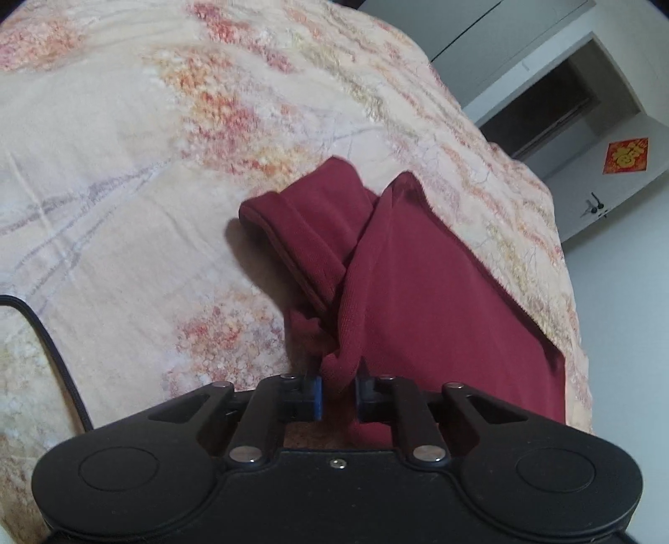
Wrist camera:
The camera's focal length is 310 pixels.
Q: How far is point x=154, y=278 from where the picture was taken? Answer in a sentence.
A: The camera's distance to point x=154, y=278 comes out to 130 mm.
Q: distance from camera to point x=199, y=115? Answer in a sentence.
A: The estimated depth of point x=199, y=115 from the camera is 196 mm.
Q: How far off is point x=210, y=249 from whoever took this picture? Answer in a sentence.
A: From the look of it, point x=210, y=249 is 157 mm from the camera.
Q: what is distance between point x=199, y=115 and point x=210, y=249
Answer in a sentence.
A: The direct distance between point x=199, y=115 and point x=210, y=249 works out to 124 mm.
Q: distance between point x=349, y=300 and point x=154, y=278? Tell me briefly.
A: Straight-line distance, point x=349, y=300 to point x=154, y=278: 100 mm.
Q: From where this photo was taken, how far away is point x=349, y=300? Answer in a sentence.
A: The distance between the lens and point x=349, y=300 is 163 mm.
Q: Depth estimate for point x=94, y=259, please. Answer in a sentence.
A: Seen from the camera, point x=94, y=259 lies at a depth of 112 mm.
